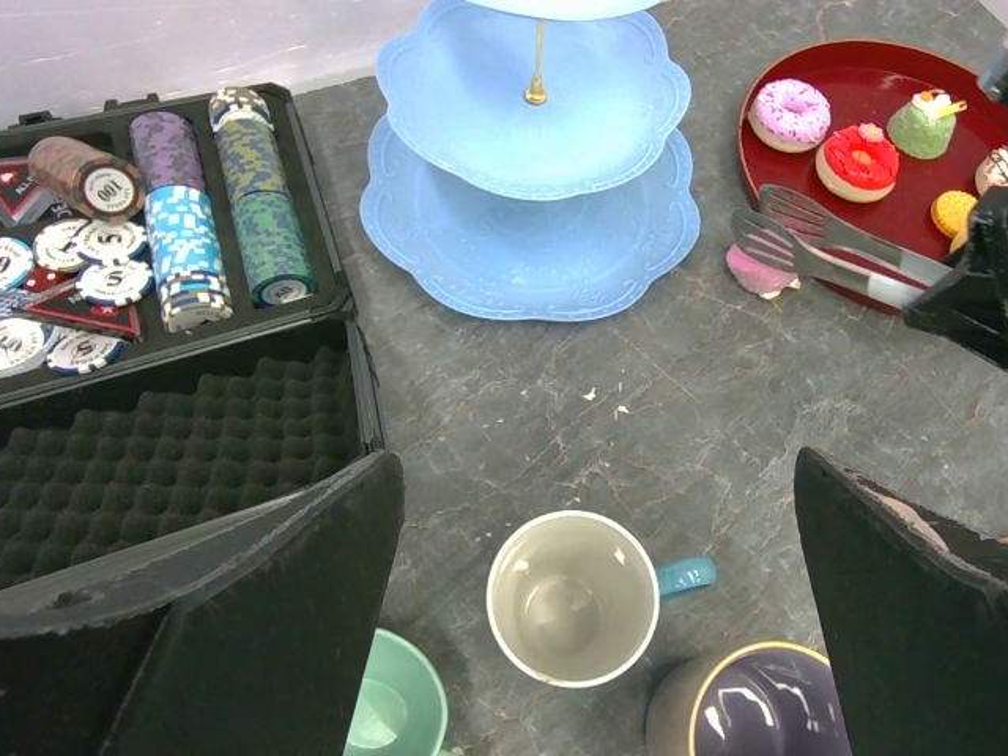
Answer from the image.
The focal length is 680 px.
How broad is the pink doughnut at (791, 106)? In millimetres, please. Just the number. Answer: 66
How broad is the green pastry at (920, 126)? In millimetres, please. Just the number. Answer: 51
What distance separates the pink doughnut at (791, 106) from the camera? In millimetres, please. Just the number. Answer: 580
